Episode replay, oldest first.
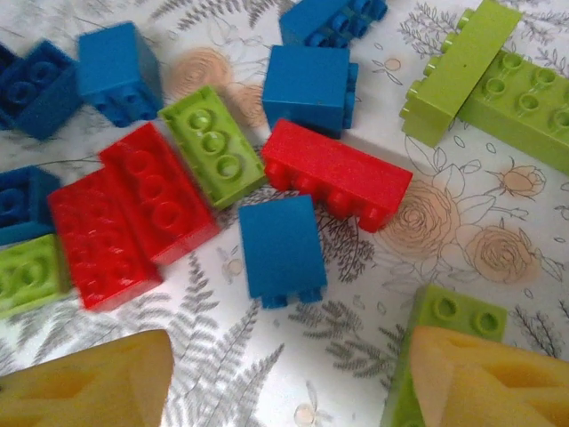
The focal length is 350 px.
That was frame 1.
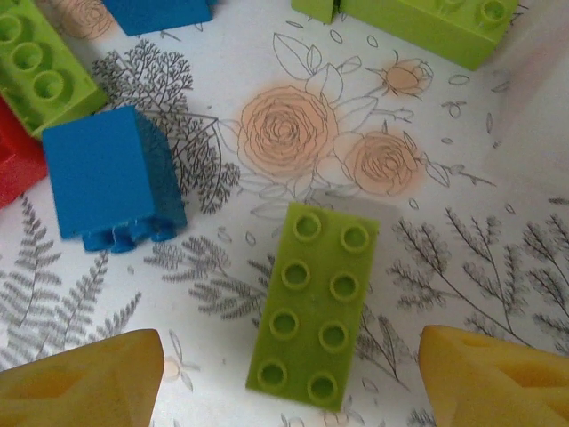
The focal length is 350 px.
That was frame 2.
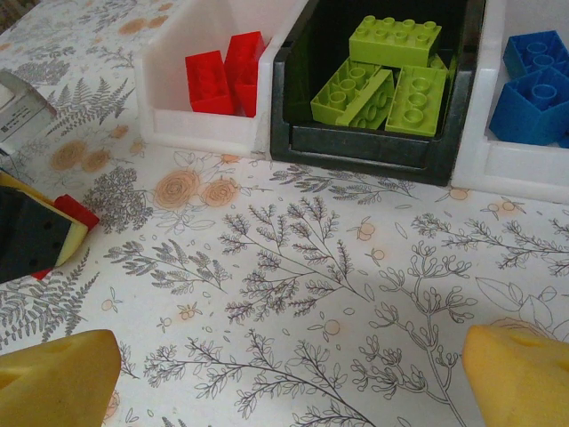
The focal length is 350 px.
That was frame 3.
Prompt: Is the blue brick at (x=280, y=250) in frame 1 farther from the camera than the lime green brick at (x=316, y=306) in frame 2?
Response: yes

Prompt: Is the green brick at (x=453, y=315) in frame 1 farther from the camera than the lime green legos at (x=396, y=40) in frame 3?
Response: no

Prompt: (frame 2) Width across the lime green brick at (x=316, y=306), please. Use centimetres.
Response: 3.1

